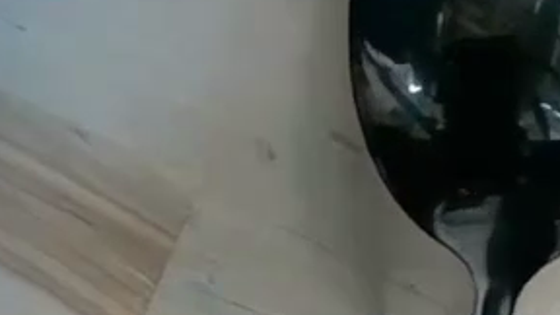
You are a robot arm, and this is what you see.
closer to viewer the surface at 154,181 vs the surface at 446,121: The surface at 446,121.
range to the surface at 45,96: 10.1 cm.
the surface at 129,244 distance from viewpoint: 10.5 cm.
greater camera distance (the surface at 535,53, the surface at 96,203): The surface at 96,203.
depth reading for the surface at 350,271: 10.3 cm.
